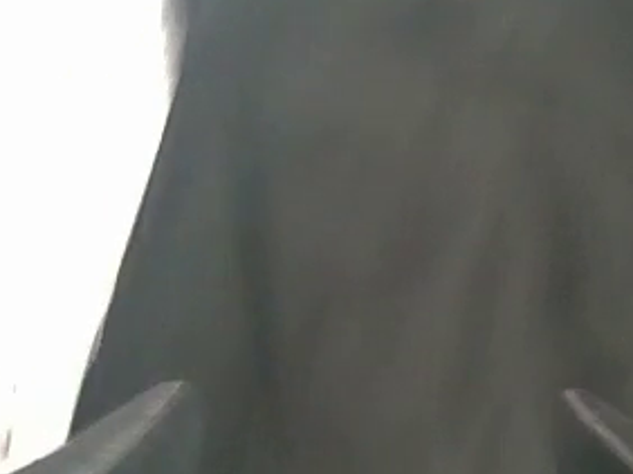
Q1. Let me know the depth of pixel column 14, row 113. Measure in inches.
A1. 9.9 inches

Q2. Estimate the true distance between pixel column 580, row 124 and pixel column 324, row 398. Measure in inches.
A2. 4.7 inches

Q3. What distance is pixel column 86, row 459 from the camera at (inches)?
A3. 4.3 inches

